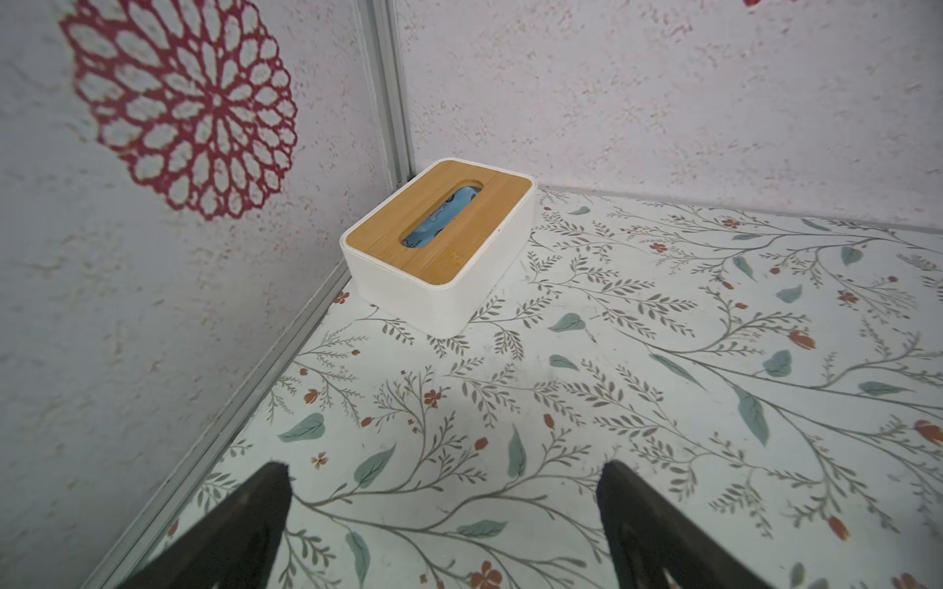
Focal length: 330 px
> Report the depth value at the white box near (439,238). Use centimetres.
27.9 cm
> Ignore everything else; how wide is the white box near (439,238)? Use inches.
5.0 in
